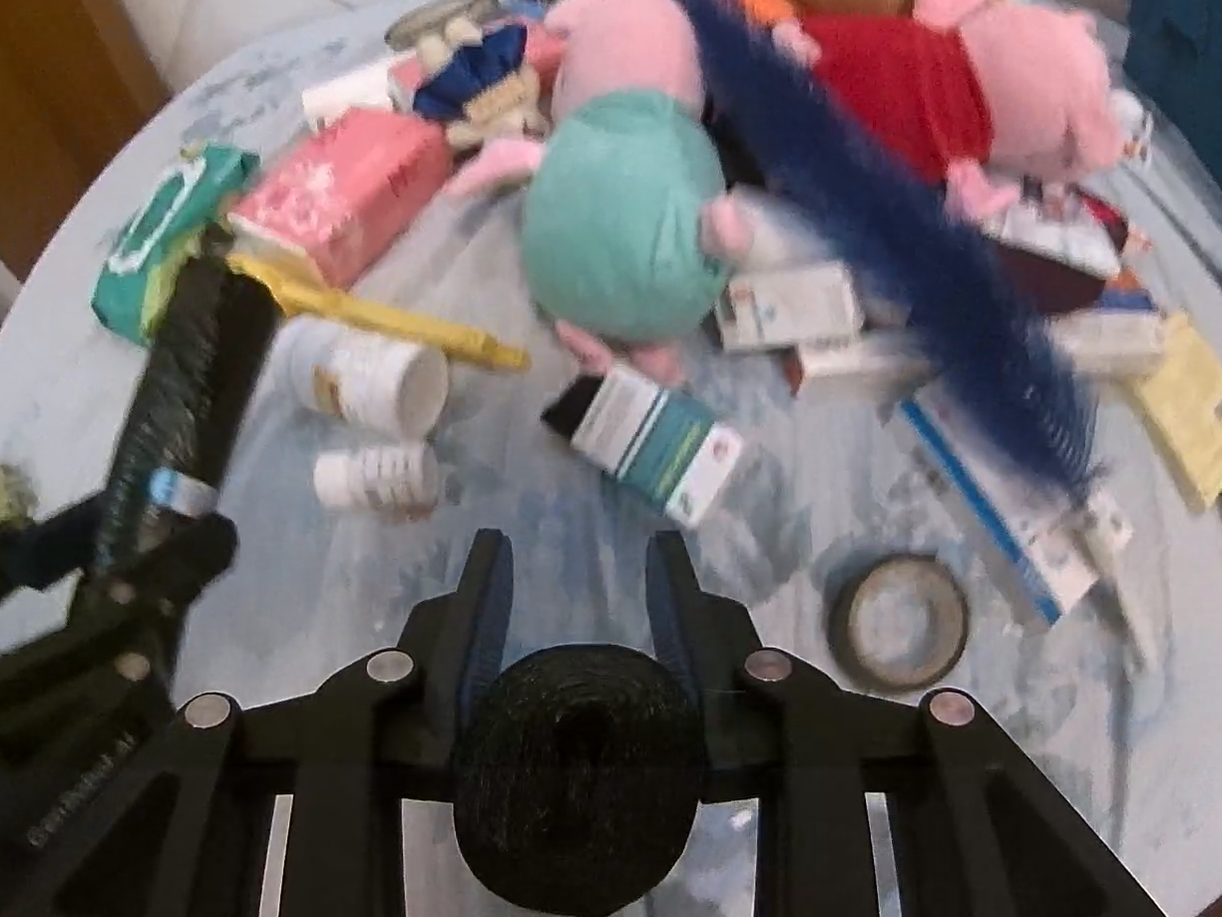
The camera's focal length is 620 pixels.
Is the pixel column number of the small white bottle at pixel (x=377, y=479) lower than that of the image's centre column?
Yes
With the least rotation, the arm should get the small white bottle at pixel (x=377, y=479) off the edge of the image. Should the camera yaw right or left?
Right
